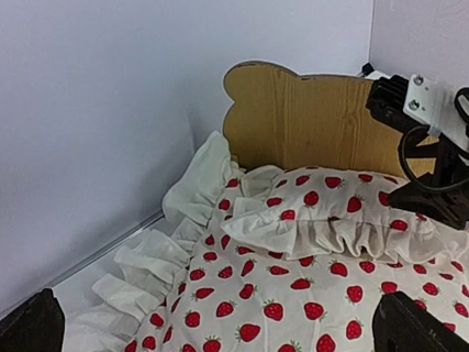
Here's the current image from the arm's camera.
To be level with the small matching pillow at (x=354, y=212), the gripper must still advance 22.3 centimetres.
The forward offset of the white strawberry-print ruffled duvet at (x=265, y=310) from the gripper's fingertips along the tool axis is 13.8 centimetres.
